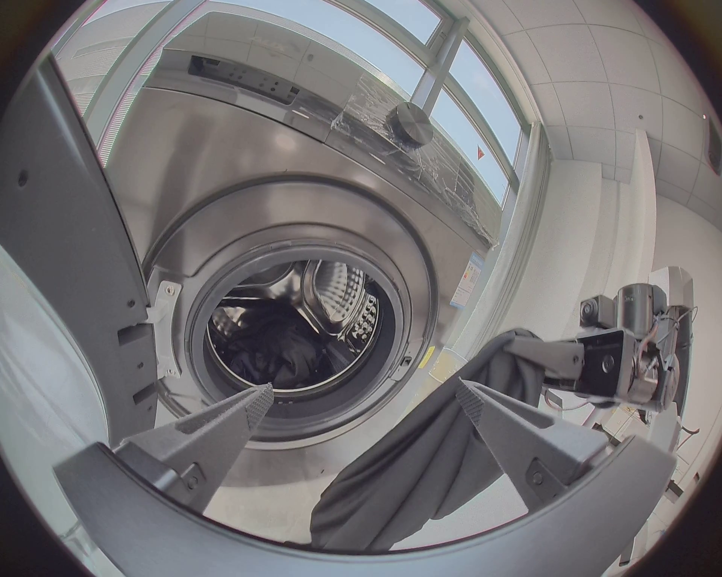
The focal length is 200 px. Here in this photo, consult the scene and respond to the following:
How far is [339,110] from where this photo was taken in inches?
5.94

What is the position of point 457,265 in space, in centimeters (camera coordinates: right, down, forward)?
(17.0, -3.9, 32.2)

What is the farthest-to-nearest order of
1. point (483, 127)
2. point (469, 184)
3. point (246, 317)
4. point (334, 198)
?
point (483, 127) → point (246, 317) → point (469, 184) → point (334, 198)

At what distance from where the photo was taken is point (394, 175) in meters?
0.21

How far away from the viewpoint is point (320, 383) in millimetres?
382

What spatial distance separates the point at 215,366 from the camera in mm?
246

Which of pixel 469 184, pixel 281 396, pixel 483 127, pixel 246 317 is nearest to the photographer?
pixel 469 184

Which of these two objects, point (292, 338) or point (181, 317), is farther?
point (292, 338)

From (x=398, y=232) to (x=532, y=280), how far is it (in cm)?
241.7

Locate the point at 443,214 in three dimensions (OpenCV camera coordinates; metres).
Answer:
(0.121, -0.107, 0.264)

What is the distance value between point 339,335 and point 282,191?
529mm

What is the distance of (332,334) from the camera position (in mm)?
625

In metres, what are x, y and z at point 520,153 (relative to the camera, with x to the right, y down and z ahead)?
(1.758, -1.476, 1.496)

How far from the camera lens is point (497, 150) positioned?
1.30 m

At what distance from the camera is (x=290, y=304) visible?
51.1 centimetres

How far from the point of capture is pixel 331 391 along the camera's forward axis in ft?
1.20

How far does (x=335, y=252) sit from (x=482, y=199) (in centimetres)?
28.4

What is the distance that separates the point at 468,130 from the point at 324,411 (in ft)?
6.22

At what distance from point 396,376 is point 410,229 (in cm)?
28.1

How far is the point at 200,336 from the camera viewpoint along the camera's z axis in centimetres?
18.0

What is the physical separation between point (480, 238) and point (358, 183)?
0.853ft

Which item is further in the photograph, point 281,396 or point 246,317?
point 246,317
